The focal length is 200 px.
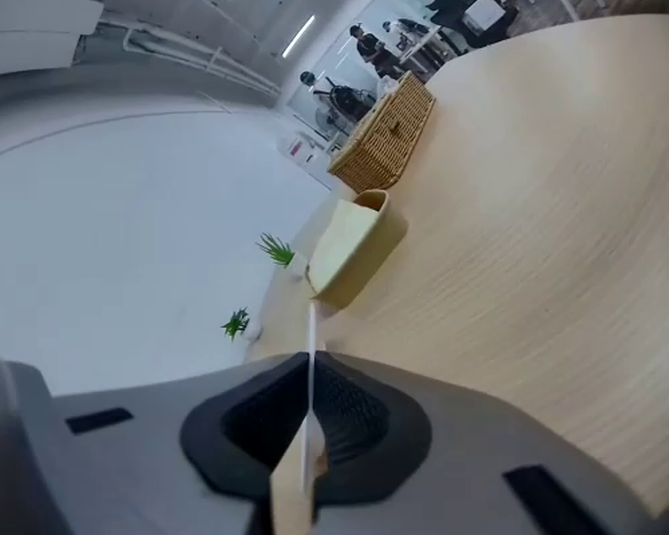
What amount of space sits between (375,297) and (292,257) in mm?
279

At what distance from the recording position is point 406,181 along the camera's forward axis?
0.306m

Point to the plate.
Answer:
[315, 443]

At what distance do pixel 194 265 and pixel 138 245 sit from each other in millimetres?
218

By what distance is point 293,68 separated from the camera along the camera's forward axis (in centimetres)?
339.7

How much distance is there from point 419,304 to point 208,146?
1.744 metres

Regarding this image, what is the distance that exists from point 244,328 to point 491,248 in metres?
0.539

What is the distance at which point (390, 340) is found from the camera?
0.178 m

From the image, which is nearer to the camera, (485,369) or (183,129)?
(485,369)

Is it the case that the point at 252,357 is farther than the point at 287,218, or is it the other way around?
the point at 287,218

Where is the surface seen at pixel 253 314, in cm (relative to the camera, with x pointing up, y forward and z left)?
(-17.6, 69.4, 29.3)

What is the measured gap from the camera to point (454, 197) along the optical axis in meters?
0.197

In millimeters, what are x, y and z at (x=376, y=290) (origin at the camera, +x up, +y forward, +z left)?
(-27, 232, -49)

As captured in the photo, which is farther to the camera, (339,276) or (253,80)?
(253,80)

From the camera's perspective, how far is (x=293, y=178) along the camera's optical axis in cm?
188.1

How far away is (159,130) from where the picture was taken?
93.5 centimetres

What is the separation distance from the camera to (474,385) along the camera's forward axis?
4.03 inches

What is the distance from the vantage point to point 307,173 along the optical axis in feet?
7.535
